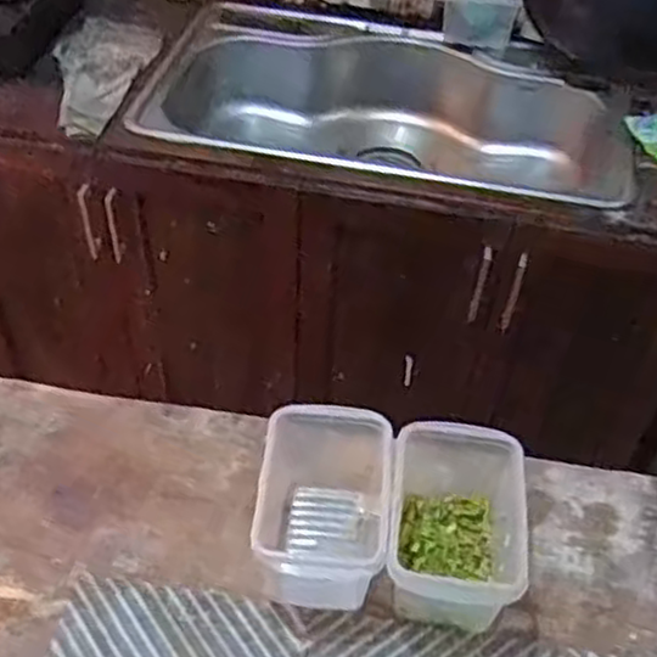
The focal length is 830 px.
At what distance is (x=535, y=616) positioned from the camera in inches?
26.86

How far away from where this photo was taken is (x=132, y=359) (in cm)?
162.5

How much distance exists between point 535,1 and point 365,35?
13.91 inches

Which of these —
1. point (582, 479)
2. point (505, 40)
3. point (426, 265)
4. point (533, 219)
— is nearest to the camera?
point (582, 479)

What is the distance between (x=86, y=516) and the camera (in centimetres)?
74.0

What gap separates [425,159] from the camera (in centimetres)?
171.7

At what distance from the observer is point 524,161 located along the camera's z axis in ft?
5.402

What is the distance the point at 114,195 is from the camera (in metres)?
1.398

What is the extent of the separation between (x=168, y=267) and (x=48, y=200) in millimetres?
230

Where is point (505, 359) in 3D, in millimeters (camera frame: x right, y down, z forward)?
(310, 55, 1452)

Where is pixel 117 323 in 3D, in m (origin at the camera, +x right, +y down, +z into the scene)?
(-0.402, -0.010, 1.580)

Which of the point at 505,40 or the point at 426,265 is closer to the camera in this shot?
the point at 426,265

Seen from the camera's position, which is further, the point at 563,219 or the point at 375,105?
the point at 375,105

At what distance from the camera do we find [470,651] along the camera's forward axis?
65.4cm

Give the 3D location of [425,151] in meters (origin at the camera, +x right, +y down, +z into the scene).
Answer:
(0.197, -0.360, 1.710)

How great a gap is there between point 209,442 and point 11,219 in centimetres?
86.6

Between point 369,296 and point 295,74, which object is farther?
point 295,74

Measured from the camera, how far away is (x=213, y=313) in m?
1.545

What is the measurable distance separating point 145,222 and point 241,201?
7.15 inches

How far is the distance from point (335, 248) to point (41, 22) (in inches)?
28.53

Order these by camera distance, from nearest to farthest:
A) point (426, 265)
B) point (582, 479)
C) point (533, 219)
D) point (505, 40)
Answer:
point (582, 479) < point (533, 219) < point (426, 265) < point (505, 40)

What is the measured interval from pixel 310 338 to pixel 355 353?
9.0 centimetres

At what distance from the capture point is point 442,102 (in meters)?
1.666
